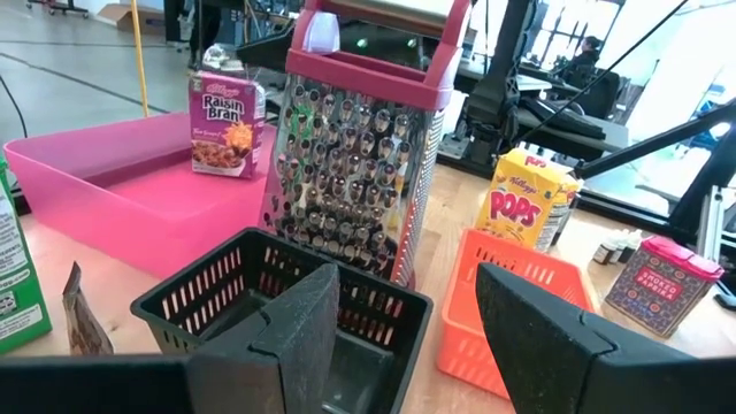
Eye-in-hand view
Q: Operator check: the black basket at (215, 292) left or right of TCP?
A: left
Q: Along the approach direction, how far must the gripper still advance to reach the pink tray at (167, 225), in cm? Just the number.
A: 14.7
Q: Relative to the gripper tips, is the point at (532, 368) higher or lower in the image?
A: lower
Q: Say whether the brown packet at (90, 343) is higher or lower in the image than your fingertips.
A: lower
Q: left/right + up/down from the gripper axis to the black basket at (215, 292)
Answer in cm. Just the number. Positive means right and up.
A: -12.3, -9.1
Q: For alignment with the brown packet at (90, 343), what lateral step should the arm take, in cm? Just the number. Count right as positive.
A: -9.7
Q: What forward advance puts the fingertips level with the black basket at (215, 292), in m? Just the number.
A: 0.134
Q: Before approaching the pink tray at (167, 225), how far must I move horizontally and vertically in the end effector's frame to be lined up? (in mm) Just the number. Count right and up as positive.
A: -156, -45
